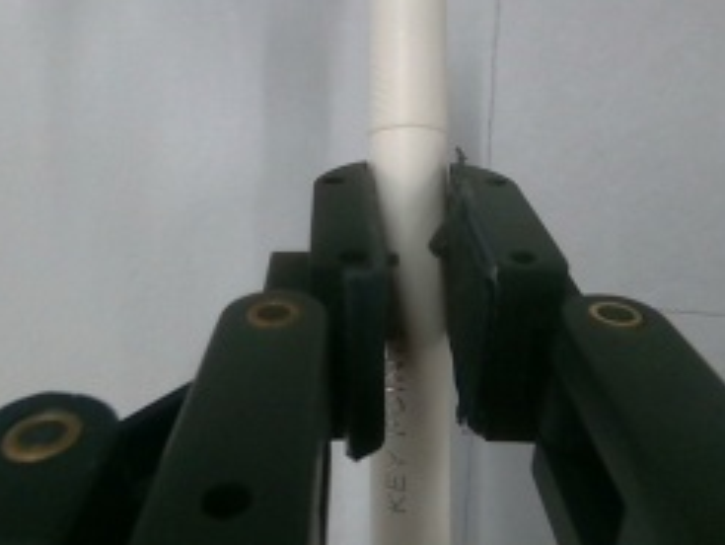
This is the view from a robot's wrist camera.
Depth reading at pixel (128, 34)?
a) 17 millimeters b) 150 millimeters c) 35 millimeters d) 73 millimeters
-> b) 150 millimeters
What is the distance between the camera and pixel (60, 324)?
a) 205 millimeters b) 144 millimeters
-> b) 144 millimeters
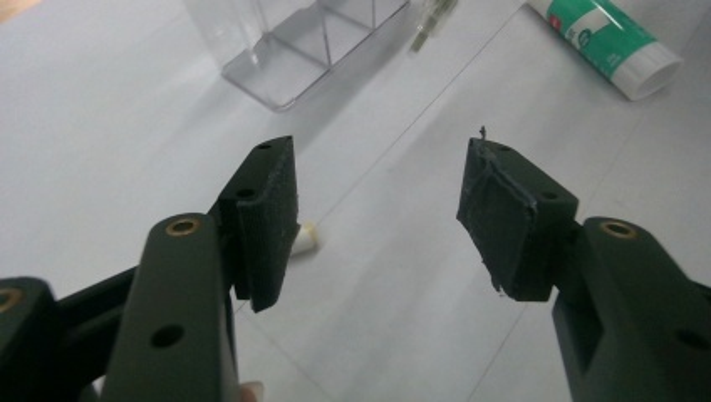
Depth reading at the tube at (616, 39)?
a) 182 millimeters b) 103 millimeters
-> a) 182 millimeters
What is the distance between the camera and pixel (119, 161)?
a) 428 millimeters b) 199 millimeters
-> b) 199 millimeters
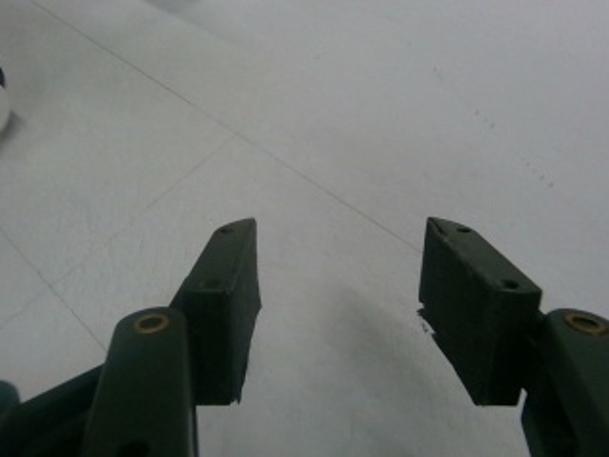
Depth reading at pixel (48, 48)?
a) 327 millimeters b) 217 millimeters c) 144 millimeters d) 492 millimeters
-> b) 217 millimeters
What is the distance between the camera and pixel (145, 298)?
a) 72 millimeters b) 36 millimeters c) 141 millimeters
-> c) 141 millimeters
